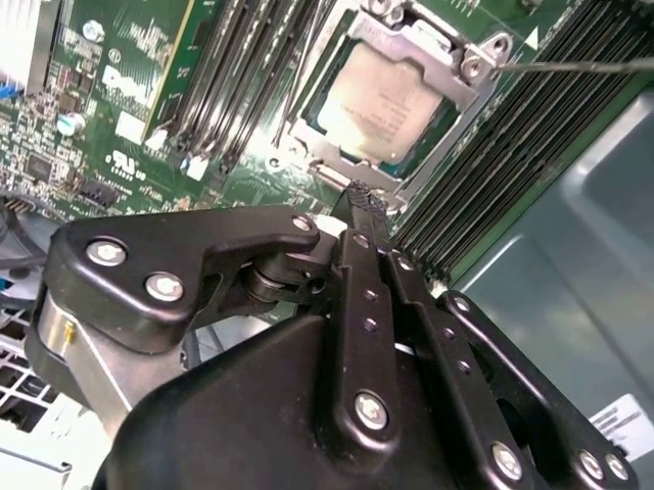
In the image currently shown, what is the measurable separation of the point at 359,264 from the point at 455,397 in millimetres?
41

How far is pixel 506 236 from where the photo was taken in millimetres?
206

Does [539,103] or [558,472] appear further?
[539,103]

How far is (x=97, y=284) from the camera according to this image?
64 millimetres

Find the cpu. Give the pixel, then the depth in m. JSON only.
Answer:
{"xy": [391, 100], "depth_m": 0.173}

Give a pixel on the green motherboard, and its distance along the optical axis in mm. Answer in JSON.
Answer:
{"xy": [132, 92], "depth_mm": 182}

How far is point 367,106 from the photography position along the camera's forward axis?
174 mm

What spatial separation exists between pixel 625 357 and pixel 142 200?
21.7 centimetres

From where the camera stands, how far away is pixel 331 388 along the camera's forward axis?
0.06 metres

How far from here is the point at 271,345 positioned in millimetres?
74

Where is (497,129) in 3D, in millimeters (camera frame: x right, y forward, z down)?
(77, 180, -51)

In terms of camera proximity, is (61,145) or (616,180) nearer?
(616,180)

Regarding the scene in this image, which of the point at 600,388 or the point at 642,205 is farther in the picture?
the point at 642,205

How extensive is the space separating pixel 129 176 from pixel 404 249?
5.74 inches

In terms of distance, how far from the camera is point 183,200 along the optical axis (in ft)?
0.69

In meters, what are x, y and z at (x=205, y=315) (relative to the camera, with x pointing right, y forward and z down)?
(-0.029, 0.098, 0.018)

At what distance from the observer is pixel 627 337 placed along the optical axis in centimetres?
12.9

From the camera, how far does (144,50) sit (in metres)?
0.17

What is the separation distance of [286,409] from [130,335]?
0.03 meters
